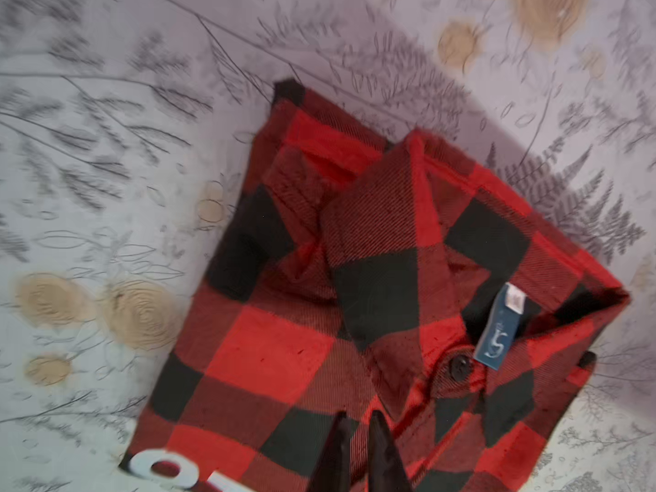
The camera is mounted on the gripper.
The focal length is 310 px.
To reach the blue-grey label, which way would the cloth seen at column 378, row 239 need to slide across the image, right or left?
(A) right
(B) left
A

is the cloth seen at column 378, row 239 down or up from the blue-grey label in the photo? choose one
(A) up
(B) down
A

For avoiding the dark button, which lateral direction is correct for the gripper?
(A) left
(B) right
A

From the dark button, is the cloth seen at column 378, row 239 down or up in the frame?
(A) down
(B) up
B

